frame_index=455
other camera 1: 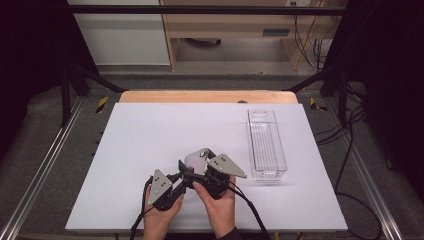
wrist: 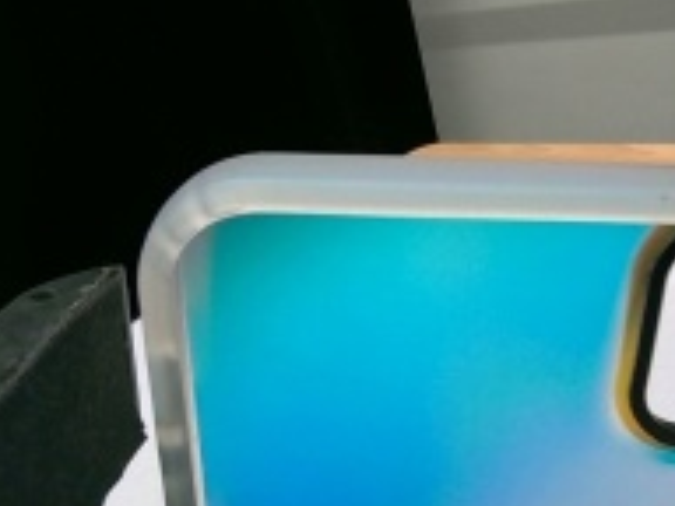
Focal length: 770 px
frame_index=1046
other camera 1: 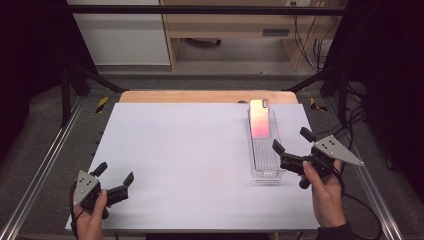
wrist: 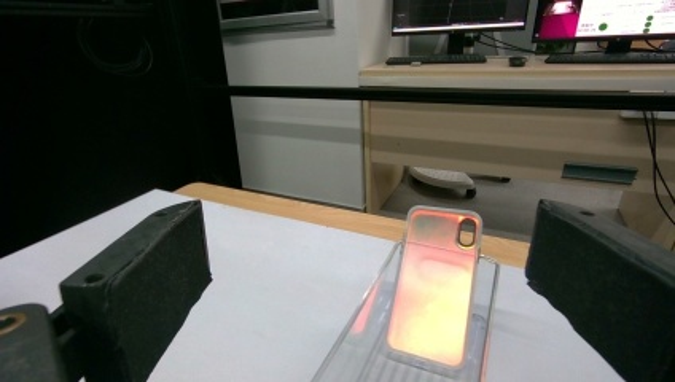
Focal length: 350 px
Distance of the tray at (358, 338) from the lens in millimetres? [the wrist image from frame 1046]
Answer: Roughly 289 mm
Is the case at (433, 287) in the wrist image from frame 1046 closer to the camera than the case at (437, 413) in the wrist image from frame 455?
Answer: Nope
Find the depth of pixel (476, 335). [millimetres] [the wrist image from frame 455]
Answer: Roughly 79 mm
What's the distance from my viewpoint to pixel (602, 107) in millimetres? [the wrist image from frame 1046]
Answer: Roughly 897 mm
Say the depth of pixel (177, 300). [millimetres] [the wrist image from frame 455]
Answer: Roughly 79 mm
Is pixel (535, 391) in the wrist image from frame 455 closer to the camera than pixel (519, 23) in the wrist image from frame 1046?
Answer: Yep
